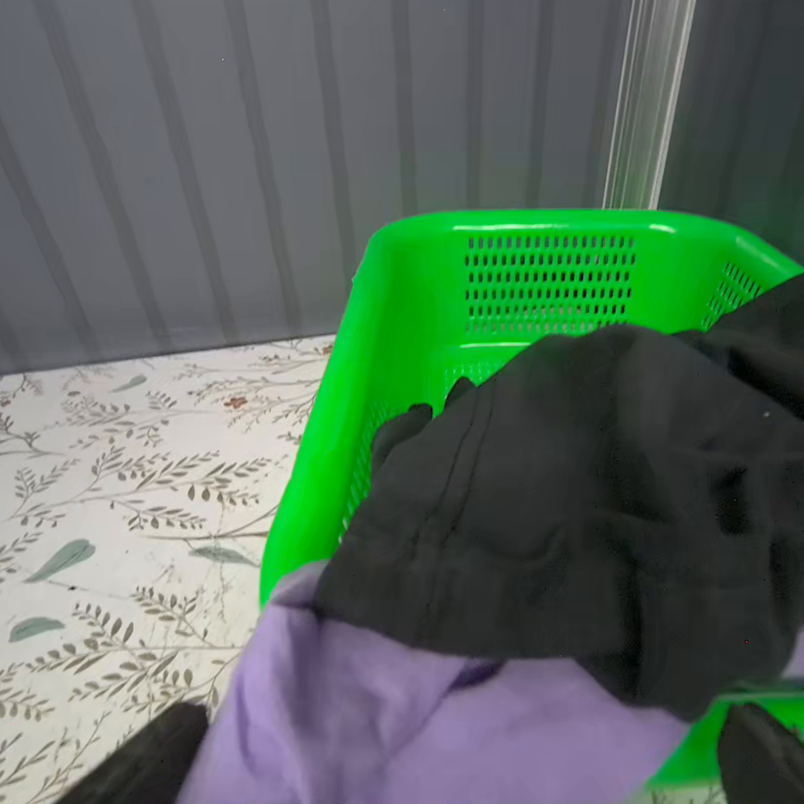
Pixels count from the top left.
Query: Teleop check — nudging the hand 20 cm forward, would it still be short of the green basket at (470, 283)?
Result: yes
